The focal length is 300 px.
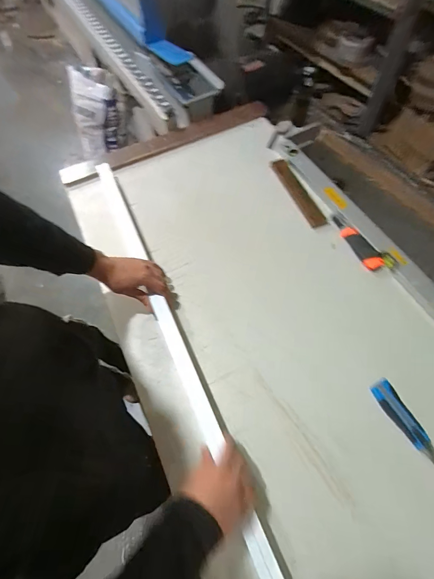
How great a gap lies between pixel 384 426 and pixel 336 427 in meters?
0.084

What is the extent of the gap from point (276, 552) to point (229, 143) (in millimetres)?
996

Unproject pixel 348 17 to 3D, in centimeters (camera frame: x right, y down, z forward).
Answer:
(85.0, -174.9, 192.1)

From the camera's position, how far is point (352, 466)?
529mm

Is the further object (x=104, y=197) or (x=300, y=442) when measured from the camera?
(x=104, y=197)

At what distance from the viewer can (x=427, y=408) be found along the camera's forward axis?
556 mm

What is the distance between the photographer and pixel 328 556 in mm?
473

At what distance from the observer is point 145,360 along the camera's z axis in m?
0.632

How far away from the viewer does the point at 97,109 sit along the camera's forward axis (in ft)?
5.525

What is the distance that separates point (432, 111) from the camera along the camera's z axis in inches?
66.39

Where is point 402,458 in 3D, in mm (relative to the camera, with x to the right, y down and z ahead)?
(324, 295, 521)

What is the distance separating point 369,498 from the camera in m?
0.502

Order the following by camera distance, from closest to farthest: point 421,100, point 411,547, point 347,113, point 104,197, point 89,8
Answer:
point 411,547 < point 104,197 < point 89,8 < point 421,100 < point 347,113

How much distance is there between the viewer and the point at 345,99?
6.899 feet

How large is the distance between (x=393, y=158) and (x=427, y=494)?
6.120 feet

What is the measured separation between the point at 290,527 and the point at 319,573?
0.067m

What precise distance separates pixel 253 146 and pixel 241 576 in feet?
3.370

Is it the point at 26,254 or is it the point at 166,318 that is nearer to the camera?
the point at 26,254

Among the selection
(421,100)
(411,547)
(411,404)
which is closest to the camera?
(411,547)

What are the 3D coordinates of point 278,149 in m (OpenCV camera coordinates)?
(0.184, -0.420, 0.894)

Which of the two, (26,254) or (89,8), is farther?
(89,8)

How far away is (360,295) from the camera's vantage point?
66.9cm

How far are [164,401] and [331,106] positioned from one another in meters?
2.445
